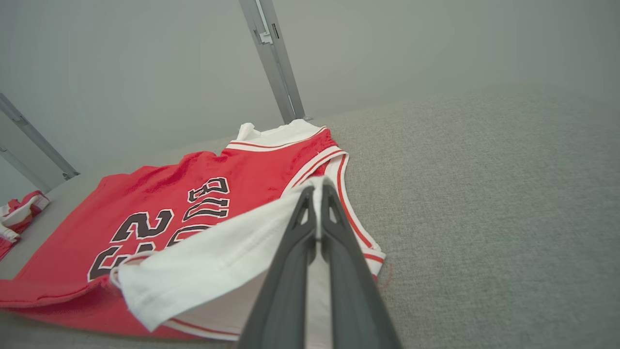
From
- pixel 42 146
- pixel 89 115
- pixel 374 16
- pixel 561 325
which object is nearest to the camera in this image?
pixel 561 325

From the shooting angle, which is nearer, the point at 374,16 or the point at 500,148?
the point at 500,148

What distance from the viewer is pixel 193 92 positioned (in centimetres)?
73.2

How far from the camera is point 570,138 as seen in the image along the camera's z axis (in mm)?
233

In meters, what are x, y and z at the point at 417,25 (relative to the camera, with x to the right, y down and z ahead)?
(0.265, -0.364, 0.578)

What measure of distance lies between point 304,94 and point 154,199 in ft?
1.712

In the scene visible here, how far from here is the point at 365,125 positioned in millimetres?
352

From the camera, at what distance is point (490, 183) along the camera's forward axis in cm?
21.1

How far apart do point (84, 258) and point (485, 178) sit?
436mm

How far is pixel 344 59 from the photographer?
2.120 feet

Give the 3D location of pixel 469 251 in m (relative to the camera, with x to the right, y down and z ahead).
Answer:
(0.116, 0.057, 0.171)

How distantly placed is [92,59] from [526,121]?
105.1 centimetres

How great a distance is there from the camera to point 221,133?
2.672ft

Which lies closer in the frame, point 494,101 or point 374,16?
point 494,101

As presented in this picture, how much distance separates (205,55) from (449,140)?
66.7cm

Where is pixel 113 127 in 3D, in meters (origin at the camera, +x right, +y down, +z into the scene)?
(-0.711, -0.165, 0.840)

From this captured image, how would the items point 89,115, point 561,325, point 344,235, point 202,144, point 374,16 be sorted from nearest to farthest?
point 344,235 < point 561,325 < point 202,144 < point 374,16 < point 89,115

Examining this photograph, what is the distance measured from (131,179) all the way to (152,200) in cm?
8.7

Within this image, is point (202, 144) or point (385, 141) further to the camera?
point (202, 144)

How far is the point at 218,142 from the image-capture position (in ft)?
1.559

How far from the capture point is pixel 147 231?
0.274m

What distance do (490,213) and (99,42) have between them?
0.987 meters

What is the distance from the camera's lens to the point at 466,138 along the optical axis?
0.883ft
